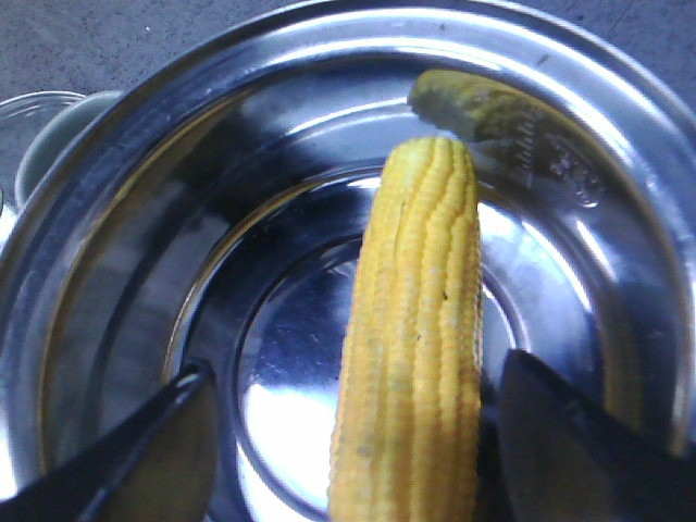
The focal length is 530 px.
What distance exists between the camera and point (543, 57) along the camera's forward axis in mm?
156

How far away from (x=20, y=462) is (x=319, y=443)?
0.334 feet

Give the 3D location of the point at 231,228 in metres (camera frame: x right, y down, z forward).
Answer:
(-0.054, -0.009, 0.238)

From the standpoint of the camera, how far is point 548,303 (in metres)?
0.192

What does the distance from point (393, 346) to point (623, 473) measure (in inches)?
3.48

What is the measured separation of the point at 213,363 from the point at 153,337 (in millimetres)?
27

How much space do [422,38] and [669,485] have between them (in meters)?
0.145

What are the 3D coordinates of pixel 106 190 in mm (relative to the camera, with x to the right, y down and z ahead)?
(-89, -21, 194)

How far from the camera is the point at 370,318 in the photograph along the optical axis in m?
0.165

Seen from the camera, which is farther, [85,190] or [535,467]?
[85,190]

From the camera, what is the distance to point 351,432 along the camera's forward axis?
0.495 ft

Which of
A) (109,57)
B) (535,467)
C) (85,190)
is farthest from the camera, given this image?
(109,57)

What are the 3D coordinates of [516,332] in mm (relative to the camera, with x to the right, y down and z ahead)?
(62, 31, 202)

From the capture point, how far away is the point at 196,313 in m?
0.237

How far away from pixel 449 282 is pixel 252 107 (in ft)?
0.327

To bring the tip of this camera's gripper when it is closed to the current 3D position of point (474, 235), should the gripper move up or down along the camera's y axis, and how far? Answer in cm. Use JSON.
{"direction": "up", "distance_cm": 3.7}

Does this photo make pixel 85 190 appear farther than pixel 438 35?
Yes

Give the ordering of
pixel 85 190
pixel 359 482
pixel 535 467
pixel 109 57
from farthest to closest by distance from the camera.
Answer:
1. pixel 109 57
2. pixel 85 190
3. pixel 359 482
4. pixel 535 467

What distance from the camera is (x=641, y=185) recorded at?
14.2 centimetres

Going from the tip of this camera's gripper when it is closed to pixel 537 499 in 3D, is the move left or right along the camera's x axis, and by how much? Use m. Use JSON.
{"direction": "right", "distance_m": 0.031}

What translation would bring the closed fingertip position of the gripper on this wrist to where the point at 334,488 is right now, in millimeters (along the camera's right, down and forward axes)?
(-6, 35, 32)

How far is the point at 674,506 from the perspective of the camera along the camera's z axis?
0.206 feet

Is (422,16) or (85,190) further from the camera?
(85,190)

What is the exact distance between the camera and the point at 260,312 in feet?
0.794

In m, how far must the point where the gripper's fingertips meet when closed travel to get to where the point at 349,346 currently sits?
0.053

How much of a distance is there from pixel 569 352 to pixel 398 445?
0.244 ft

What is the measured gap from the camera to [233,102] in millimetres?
197
